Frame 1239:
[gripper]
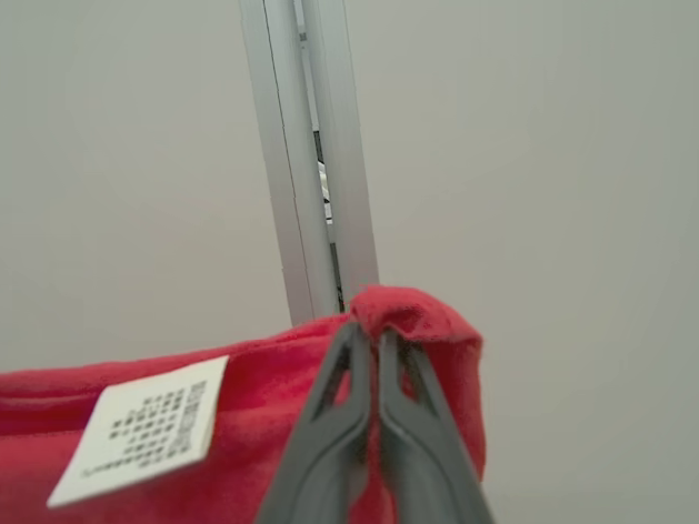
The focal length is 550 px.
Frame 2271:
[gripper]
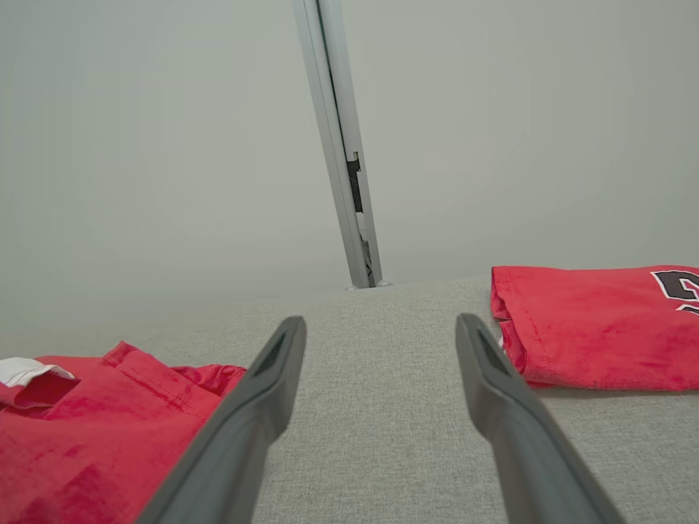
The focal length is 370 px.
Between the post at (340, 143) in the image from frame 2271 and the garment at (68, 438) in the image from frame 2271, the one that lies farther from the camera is the post.
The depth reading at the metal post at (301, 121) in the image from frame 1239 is 37.3cm.
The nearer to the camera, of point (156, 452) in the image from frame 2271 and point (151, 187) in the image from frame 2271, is point (156, 452) in the image from frame 2271.
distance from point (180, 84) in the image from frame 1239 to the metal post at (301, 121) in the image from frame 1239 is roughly 9.5cm
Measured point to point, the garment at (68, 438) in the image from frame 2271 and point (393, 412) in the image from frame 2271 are 19.0cm apart.
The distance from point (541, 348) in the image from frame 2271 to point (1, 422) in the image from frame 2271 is 33.5cm.
